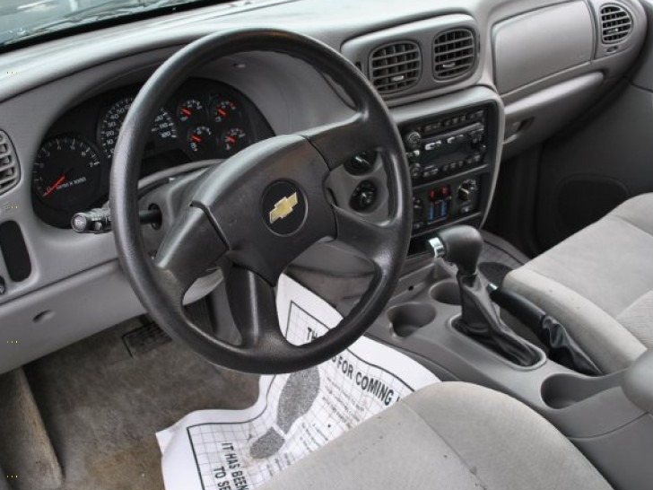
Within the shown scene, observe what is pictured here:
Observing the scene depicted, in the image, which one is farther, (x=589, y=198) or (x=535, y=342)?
(x=589, y=198)

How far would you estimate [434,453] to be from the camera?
3.72 feet

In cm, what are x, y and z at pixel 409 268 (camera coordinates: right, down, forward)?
(21, 6, 182)

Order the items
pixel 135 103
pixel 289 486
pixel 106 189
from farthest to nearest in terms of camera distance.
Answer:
pixel 106 189 > pixel 289 486 > pixel 135 103

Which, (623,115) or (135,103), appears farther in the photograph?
(623,115)

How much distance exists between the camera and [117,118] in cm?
132

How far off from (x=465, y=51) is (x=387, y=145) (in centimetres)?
63

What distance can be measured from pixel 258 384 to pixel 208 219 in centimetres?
100

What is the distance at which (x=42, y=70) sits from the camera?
1132 mm

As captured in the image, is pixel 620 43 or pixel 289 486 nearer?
pixel 289 486

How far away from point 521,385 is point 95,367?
1.17 metres

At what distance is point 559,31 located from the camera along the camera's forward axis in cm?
191

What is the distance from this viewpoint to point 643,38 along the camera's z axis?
2104 millimetres

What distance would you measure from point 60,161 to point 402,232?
63 cm

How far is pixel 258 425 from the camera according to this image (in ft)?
5.57

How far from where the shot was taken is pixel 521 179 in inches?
93.6

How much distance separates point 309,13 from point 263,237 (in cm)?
77

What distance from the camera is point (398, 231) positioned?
3.78 ft

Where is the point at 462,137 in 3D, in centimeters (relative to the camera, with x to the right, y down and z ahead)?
(33, -26, 173)

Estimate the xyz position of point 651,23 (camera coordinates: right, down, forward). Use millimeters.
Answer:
(935, -638, 2095)

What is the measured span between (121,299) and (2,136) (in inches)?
18.3

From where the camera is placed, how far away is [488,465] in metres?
1.11

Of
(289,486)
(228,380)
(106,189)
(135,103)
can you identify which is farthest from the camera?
(228,380)
